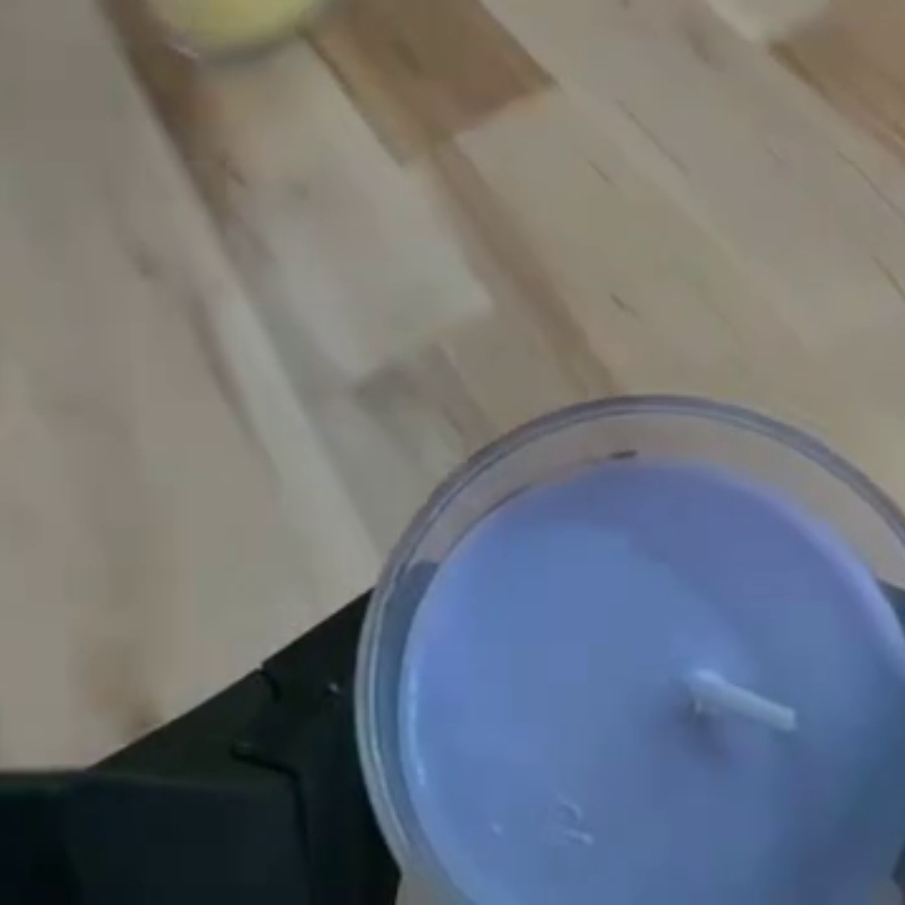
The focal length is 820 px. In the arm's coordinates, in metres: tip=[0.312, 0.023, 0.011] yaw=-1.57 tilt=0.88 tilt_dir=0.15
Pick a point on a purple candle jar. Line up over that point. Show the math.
Purple candle jar: pixel (669, 659)
Spot straight below the gripper: (637, 595)
Offset right in the picture ≈ 0.005 m
Offset up in the picture ≈ -0.018 m
Picture right, in the arm's axes = (cos(yaw), sin(yaw)) = (cos(-1.57), sin(-1.57)) = (0.001, -1.000)
Picture up, in the arm's axes = (-sin(yaw), cos(yaw)) = (1.000, 0.001)
Move = offset right · picture right + offset up · picture up = 0.005 · (0.001, -1.000) + (-0.018) · (1.000, 0.001) = (-0.018, -0.005) m
Target = tip + move = (0.312, 0.023) + (-0.018, -0.005) = (0.294, 0.018) m
Length of the move = √((-0.018)² + (-0.005)²) = 0.019 m
Lined up before the move (within 0.02 m)? 0.019 < 0.02, so yes
